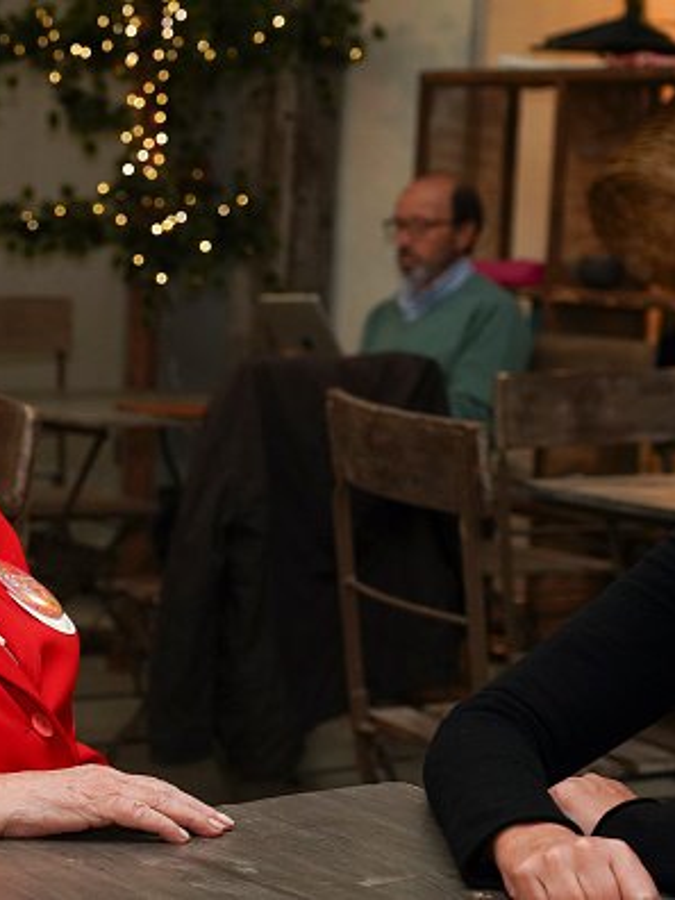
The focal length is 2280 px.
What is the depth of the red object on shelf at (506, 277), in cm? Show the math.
Endpoints: (477, 270), (545, 270)
Real size ≈ 22.8 cm
Size in the image = 545 − 477 = 68 px
Distance from the camera = focal length × real size ÷ size in the image = 2280 × 22.8 ÷ 68 = 764.5 cm
